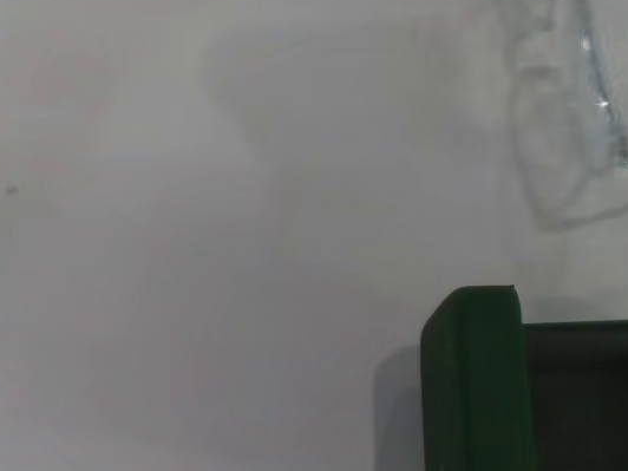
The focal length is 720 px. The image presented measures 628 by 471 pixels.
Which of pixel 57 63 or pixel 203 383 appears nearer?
pixel 203 383

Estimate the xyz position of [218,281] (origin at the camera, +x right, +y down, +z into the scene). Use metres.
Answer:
(-0.037, 0.018, 0.281)

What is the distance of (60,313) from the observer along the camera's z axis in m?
0.29

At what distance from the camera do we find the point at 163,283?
11.23 inches

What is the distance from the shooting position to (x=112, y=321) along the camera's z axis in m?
0.28

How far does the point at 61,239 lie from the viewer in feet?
0.98

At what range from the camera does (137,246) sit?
0.29 m

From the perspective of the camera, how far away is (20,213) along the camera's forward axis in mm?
307

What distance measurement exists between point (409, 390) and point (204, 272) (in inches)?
3.59

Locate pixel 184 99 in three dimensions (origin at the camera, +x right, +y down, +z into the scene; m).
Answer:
(-0.055, -0.058, 0.308)

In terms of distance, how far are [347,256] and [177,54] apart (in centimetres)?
12.0

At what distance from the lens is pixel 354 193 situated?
28.1 centimetres

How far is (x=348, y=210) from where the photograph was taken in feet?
0.92

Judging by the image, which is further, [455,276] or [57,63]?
[57,63]

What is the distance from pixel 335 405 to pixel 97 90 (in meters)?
0.17

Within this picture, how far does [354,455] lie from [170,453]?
0.07m

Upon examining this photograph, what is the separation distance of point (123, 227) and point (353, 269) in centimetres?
9.8

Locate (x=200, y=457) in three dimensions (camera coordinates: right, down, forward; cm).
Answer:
(-4.1, 8.1, 26.2)

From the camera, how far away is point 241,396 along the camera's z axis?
0.27 metres

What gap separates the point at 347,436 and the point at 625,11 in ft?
0.63

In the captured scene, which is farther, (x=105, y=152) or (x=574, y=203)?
(x=105, y=152)
